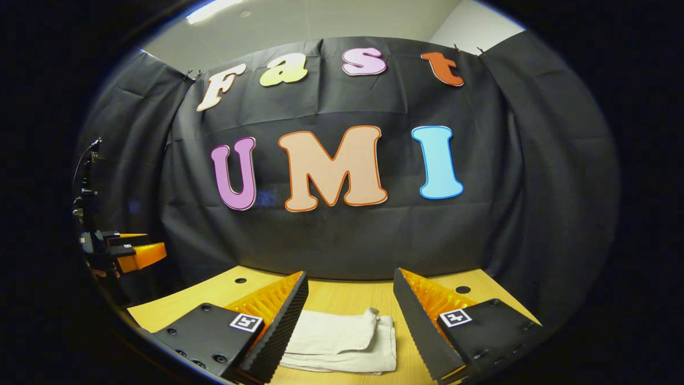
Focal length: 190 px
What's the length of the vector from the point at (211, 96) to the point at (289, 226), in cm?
Around 82.3 cm

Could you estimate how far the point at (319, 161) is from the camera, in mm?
Around 632 mm

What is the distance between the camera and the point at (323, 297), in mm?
Around 544 mm

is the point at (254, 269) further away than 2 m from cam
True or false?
False

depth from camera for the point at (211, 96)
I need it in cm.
Around 61.3 cm

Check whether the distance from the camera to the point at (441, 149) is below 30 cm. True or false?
False

